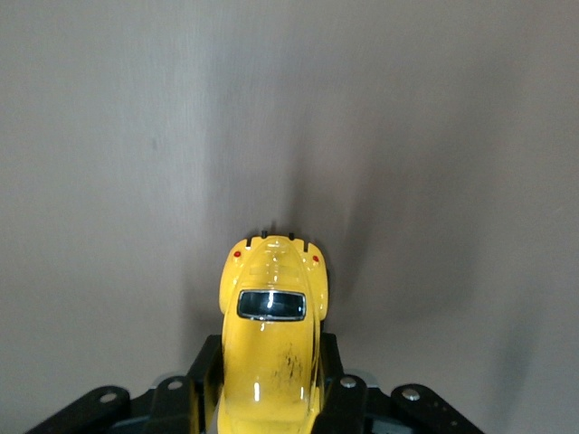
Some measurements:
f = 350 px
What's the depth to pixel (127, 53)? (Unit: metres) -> approximately 0.147 metres
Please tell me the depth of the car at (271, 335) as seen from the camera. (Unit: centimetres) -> approximately 13.7 centimetres
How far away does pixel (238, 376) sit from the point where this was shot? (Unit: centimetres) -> approximately 13.5 centimetres
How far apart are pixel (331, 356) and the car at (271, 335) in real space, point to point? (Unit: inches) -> approximately 1.0 inches
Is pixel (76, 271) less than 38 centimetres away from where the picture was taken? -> yep
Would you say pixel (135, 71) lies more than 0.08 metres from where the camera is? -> yep
